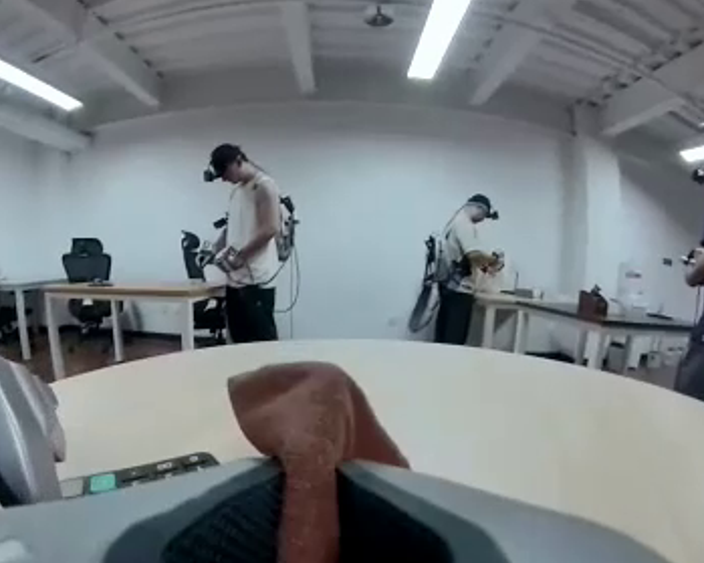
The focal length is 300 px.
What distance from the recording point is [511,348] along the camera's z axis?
3169 mm

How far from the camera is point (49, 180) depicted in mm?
2934

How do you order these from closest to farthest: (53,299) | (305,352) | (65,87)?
(305,352)
(53,299)
(65,87)

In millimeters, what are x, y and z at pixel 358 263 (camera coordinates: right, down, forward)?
(64, -188, 3146)

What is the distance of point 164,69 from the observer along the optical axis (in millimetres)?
2667

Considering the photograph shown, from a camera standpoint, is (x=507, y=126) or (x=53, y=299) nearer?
(x=53, y=299)

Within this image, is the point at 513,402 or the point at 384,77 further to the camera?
the point at 384,77

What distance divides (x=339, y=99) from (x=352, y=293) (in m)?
2.04

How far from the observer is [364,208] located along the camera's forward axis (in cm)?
311.3

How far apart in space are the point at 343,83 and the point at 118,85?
8.739 feet

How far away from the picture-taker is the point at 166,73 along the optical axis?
9.013 ft

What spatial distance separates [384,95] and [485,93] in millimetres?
1023

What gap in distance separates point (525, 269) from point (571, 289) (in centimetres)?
61.4

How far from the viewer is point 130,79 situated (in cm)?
231.8

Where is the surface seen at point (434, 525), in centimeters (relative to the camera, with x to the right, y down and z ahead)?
(2.7, 7.3, 7.5)

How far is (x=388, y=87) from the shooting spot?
2.98 m

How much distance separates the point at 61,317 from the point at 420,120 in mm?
4896

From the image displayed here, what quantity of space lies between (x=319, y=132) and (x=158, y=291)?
92.18 inches

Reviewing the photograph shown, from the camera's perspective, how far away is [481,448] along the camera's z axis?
28.5cm

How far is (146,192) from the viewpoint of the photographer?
3.04m

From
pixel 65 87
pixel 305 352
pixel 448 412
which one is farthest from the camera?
pixel 65 87

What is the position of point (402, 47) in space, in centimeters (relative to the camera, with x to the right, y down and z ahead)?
(52.8, -223.9, 258.2)

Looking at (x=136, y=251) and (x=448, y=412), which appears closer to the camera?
(x=448, y=412)
